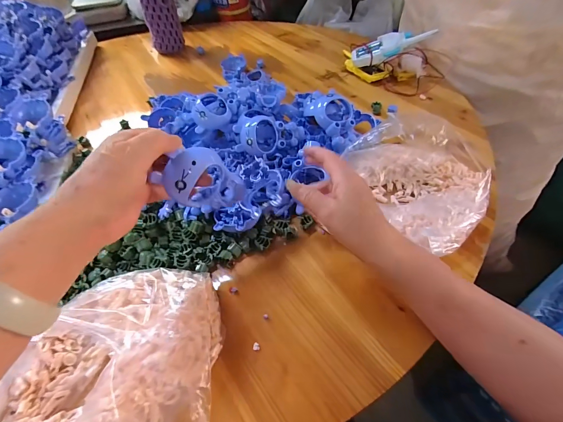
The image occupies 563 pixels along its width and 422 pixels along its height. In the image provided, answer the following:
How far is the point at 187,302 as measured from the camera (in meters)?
0.31

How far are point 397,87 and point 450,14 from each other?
184 mm

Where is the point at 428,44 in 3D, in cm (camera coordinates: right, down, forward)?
(34.0, -38.4, 68.0)

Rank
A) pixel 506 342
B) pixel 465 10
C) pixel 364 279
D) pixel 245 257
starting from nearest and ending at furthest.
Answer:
pixel 506 342, pixel 364 279, pixel 245 257, pixel 465 10

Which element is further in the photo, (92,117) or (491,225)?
(92,117)

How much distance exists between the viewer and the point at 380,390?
276 mm

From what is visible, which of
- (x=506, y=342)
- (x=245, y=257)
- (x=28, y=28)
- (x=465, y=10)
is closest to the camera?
(x=506, y=342)

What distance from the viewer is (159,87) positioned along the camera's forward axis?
72.0 cm

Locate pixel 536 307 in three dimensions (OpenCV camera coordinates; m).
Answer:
(0.645, 0.244, 0.745)

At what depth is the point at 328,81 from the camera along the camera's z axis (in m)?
0.69

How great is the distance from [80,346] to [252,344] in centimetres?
18.2

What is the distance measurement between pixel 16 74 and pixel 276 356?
2.312 feet

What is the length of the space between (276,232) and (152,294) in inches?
6.54

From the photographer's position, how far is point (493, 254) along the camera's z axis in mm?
1007

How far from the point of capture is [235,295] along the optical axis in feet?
1.13

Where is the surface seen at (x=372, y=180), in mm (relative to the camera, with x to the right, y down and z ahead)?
(137, -45, 441)

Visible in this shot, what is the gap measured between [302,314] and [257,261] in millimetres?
89

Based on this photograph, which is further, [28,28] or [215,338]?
[28,28]

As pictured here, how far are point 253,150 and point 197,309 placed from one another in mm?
232

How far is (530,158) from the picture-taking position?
0.67 metres

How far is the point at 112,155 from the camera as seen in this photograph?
0.21m

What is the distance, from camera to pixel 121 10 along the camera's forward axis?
3.291 ft

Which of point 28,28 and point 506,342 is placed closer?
point 506,342
